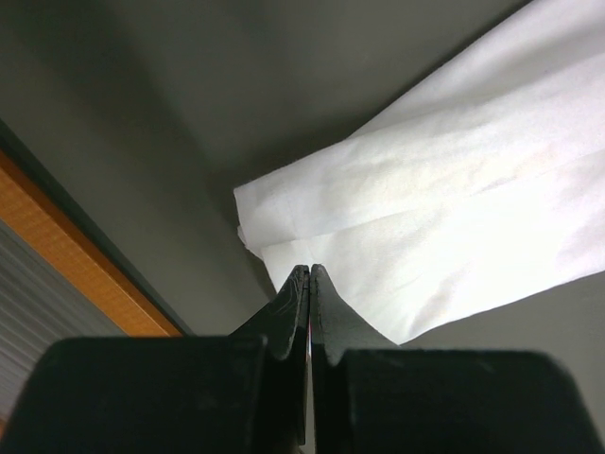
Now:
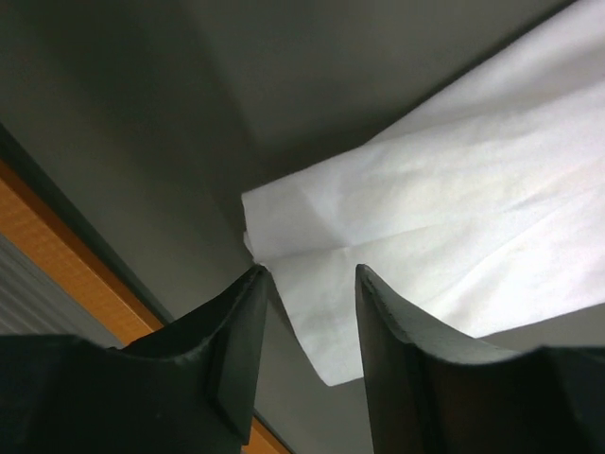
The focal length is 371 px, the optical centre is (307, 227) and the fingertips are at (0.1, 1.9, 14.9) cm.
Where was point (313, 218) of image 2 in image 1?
[297, 208]
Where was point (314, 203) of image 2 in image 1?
[297, 194]
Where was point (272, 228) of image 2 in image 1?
[260, 218]
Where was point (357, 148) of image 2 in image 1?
[337, 144]
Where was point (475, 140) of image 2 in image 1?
[438, 132]
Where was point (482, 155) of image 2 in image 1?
[445, 145]
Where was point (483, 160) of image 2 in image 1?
[447, 149]
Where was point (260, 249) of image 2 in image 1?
[251, 237]
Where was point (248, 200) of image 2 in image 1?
[239, 194]
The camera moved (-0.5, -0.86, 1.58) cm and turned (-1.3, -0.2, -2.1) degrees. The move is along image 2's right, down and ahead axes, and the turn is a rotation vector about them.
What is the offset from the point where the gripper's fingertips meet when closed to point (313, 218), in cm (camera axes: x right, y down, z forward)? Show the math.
In image 1: (297, 208)
Lens distortion: small
Corrected for the turn = (297, 208) rotated by (1.3, 0.2, 2.1) degrees = (299, 199)
Parallax in y = 199 - 218 = -19 px
Pixels from centre = 199 - 227 = -28 px
Depth = (focal length × move down - pixels from centre × move ahead) / parallax = (371 × (-0.86) - (-28) × 1.58) / (-19) = (-319.06 - (-44.24)) / (-19) = -274.82 / (-19) = 14.5 cm
Right of the camera = (x - centre x) × depth / focal length = (313 - 307) × 14.5 / 371 = 0.2 cm
Down from the camera = (y - centre y) × depth / focal length = (218 - 227) × 14.5 / 371 = -0.4 cm
From the fingertips = (right, down, depth) - fingertips = (0.2, -0.4, 14.5) - (0.1, 1.9, 14.9) = (0.1, -2.3, -0.4) cm
Between the fingers? maybe
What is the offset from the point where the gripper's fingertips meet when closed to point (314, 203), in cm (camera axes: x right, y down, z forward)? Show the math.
In image 1: (297, 194)
Lens distortion: small
Corrected for the turn = (297, 194) rotated by (1.3, 0.2, 2.1) degrees = (300, 185)
Parallax in y = 185 - 203 = -18 px
Pixels from centre = 185 - 227 = -42 px
Depth = (focal length × move down - pixels from centre × move ahead) / parallax = (371 × (-0.86) - (-42) × 1.58) / (-18) = (-319.06 - (-66.36)) / (-18) = -252.7 / (-18) = 14.0 cm
Right of the camera = (x - centre x) × depth / focal length = (314 - 307) × 14.0 / 371 = 0.3 cm
Down from the camera = (y - centre y) × depth / focal length = (203 - 227) × 14.0 / 371 = -0.9 cm
From the fingertips = (right, down, depth) - fingertips = (0.3, -0.9, 14.0) - (0.1, 1.9, 14.9) = (0.2, -2.8, -0.9) cm
Between the fingers? no
